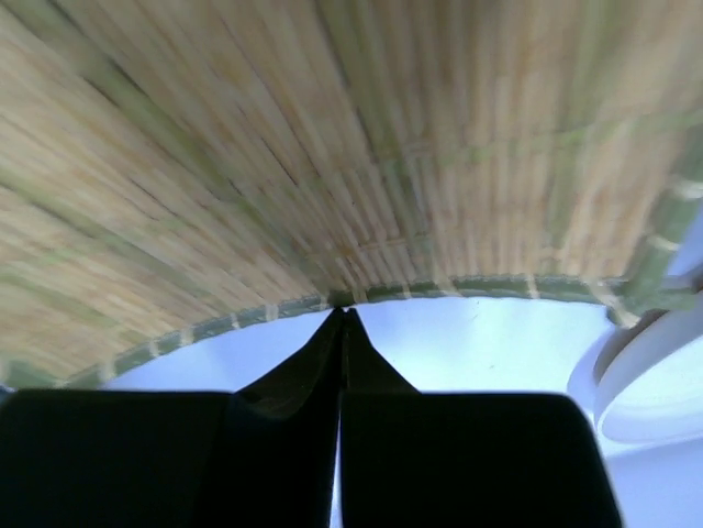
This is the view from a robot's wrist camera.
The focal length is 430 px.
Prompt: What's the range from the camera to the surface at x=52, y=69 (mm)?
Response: About 94 mm.

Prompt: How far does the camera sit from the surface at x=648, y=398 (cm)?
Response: About 29.9 cm.

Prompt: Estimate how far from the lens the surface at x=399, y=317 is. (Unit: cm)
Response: About 17.8 cm.

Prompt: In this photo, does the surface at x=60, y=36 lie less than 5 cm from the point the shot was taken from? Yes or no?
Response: No.

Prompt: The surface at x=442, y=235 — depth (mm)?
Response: About 150 mm.

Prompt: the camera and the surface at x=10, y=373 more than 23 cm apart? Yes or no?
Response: No.

